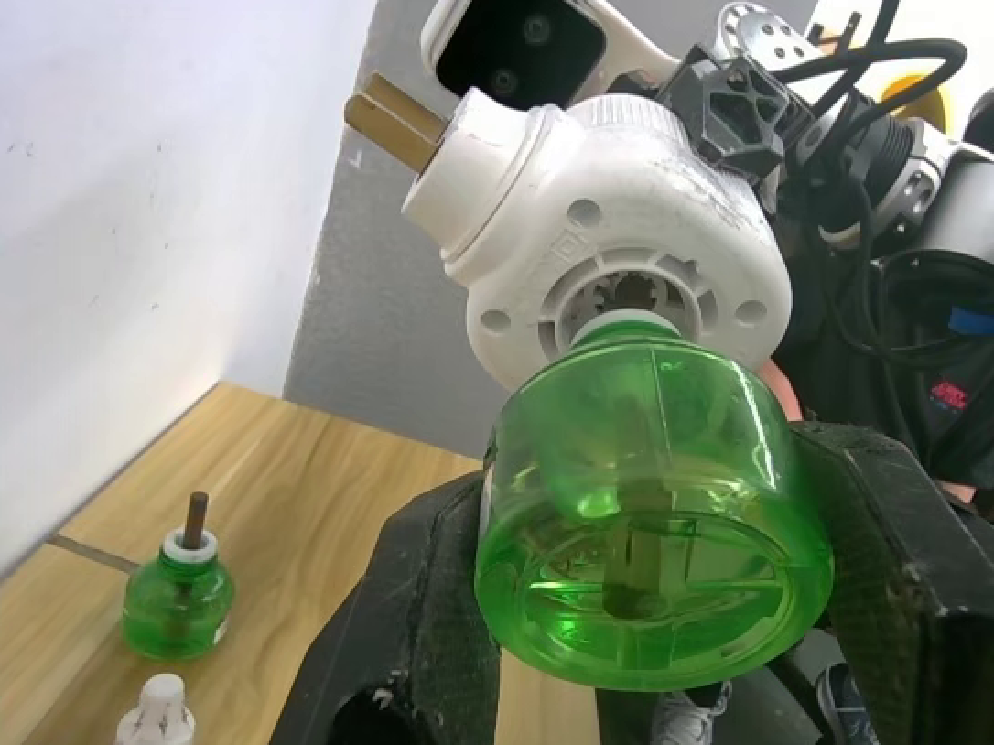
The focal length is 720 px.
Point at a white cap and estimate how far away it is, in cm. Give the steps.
Position in the image: (149, 729)
Edge pixels: (119, 724), (192, 742)
Size in the image = √((192 − 119)² + (742 − 724)²) = 75 px
Actual size ≈ 2.8 cm
Depth = focal length × actual size / size in the image = 720 × 2.8 / 75 = 26.9 cm
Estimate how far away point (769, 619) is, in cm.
9.0
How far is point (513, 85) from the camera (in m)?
0.206
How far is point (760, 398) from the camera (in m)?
0.093
